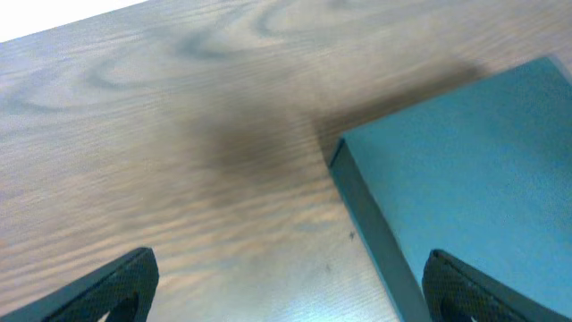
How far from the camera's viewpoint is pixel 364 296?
265 mm

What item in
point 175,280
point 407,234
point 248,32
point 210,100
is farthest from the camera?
point 248,32

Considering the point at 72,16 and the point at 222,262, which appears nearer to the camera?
the point at 222,262

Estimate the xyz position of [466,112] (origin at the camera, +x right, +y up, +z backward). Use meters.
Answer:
(0.144, 0.039, -0.231)

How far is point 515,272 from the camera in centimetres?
19.3

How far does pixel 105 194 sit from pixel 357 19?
355 millimetres

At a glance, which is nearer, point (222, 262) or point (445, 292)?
point (445, 292)

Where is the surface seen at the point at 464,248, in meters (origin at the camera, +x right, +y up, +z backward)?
(0.121, -0.059, -0.197)

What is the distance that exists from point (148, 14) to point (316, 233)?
1.109 ft

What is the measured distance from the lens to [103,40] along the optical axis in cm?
35.1

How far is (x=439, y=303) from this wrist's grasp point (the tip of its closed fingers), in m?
0.048

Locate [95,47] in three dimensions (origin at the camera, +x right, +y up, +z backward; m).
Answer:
(-0.233, 0.137, -0.348)

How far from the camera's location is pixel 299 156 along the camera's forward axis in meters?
0.306

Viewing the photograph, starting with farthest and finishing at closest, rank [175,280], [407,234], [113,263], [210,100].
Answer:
[210,100] → [175,280] → [407,234] → [113,263]

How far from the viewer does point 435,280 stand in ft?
0.288

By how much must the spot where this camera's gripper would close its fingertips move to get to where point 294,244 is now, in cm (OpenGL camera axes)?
(0.7, -4.6, -18.3)

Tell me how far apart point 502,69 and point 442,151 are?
0.711 feet

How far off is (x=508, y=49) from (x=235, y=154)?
35.8cm

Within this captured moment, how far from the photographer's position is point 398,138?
22.3 centimetres

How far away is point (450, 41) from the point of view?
35.9 centimetres

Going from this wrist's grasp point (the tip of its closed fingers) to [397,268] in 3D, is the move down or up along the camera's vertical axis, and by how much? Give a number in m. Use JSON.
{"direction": "down", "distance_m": 0.048}

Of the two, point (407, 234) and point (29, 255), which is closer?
point (407, 234)

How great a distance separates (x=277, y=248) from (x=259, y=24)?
26.9cm

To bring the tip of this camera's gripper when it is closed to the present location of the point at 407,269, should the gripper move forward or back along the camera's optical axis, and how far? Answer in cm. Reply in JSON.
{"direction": "forward", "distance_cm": 10.4}

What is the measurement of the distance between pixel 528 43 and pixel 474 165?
0.868ft

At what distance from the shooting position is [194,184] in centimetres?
29.5

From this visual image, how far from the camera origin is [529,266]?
0.195 metres
